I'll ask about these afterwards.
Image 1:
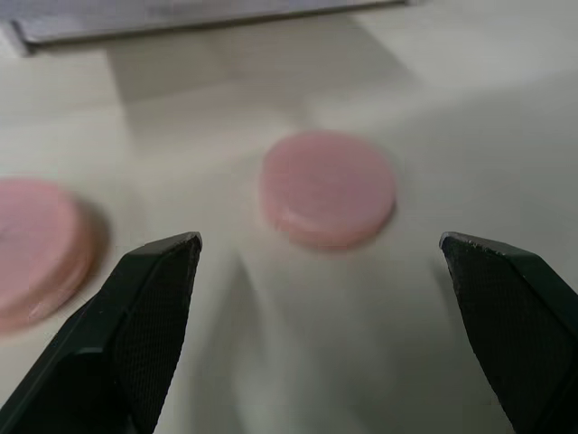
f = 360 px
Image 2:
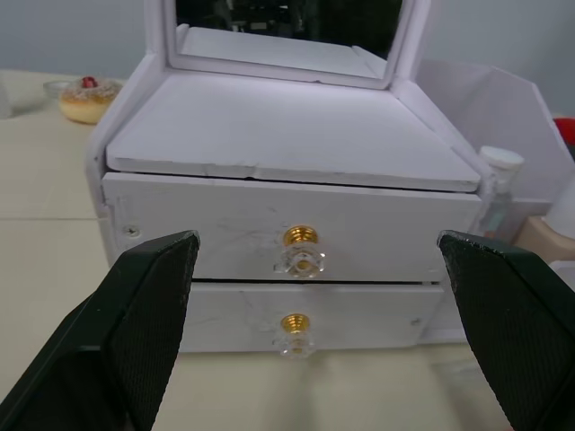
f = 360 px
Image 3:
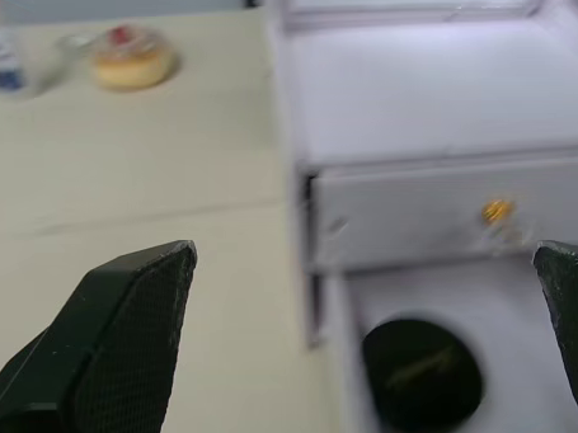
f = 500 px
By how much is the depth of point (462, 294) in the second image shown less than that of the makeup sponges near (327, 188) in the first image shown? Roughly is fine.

2 inches

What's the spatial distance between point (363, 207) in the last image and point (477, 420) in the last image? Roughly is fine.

4 inches

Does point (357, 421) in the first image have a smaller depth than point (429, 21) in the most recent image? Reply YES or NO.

YES

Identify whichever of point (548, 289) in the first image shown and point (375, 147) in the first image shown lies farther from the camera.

point (375, 147) in the first image shown

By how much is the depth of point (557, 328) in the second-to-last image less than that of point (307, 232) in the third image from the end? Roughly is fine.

3 inches

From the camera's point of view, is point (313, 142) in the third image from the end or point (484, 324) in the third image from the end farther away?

point (313, 142) in the third image from the end

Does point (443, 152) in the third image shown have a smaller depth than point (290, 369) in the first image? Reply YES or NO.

NO

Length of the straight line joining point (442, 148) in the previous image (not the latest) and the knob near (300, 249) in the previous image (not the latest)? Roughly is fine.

4 inches

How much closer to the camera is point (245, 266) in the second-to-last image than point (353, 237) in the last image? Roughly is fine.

2 inches

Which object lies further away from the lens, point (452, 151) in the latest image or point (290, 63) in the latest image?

point (290, 63) in the latest image

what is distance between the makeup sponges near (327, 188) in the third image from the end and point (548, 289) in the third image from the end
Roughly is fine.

3 inches

